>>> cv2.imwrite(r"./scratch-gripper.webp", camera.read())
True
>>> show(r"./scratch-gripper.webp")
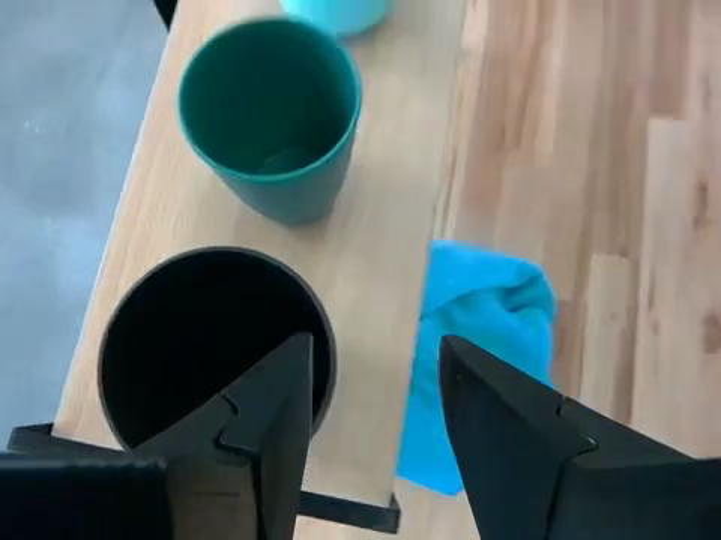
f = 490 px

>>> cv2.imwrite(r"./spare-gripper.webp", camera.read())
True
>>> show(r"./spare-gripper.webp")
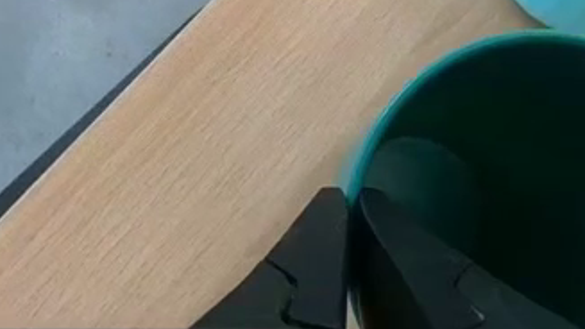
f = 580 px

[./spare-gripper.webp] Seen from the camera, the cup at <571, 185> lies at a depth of 13.9 cm.
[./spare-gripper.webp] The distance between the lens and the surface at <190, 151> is 21.9 cm.
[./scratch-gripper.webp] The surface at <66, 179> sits 120.5 cm from the camera.
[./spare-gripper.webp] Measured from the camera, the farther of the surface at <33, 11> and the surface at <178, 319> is the surface at <33, 11>.
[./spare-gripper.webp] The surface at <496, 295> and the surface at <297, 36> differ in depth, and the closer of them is the surface at <496, 295>.
